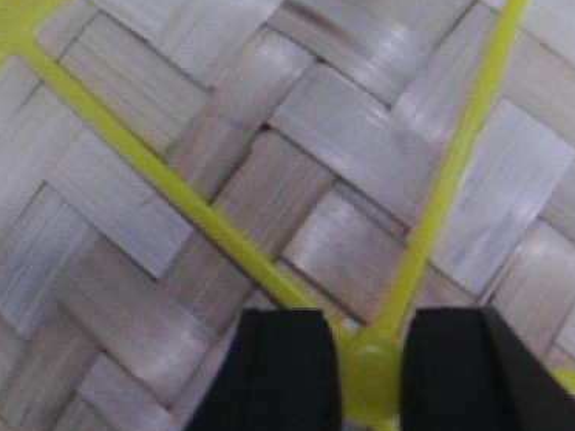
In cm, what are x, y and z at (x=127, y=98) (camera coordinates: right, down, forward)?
(-3.2, -2.4, 15.5)

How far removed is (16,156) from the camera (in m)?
0.157

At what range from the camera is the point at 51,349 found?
14.7 cm

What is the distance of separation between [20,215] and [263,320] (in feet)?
0.218

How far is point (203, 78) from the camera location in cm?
15.3

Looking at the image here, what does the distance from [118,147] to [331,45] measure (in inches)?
1.83

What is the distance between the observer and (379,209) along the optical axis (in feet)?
0.470

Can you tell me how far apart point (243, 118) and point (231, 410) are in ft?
0.234

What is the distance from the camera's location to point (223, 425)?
90 millimetres

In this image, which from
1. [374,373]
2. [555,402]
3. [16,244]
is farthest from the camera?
[16,244]

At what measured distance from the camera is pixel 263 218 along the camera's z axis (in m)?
0.145

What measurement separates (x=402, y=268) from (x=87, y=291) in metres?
0.059

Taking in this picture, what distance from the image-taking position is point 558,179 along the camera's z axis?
0.474 ft

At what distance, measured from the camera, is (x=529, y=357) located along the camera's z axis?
95 millimetres

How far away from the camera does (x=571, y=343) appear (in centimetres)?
13.9

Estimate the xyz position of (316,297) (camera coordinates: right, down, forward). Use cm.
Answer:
(0.5, 1.5, 14.0)

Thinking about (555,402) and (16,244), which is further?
(16,244)

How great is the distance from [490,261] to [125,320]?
6.8cm

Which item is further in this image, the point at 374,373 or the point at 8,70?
the point at 8,70

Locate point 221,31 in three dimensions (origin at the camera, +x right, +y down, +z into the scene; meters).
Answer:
(-0.013, -0.037, 0.155)

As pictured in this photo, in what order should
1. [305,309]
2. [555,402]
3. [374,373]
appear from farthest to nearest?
[374,373], [305,309], [555,402]

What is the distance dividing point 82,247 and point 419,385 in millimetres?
76
